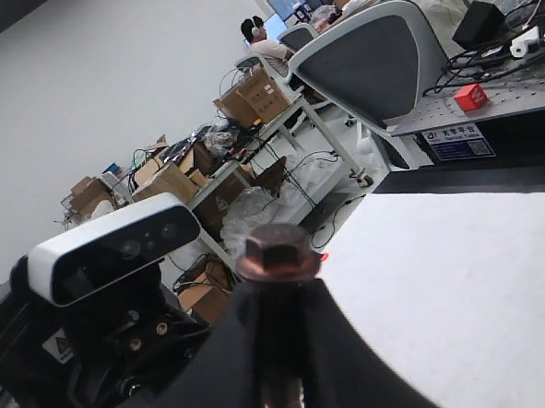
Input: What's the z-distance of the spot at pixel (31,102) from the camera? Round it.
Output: I'd estimate 315 centimetres.
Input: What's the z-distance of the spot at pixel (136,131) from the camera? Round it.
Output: I'd estimate 338 centimetres.
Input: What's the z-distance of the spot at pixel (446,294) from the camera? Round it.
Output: I'd estimate 52 centimetres.
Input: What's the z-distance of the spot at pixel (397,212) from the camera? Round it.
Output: I'd estimate 71 centimetres.
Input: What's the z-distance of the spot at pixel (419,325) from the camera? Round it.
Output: I'd estimate 51 centimetres.
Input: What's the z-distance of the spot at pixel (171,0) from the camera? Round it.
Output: I'd estimate 333 centimetres.
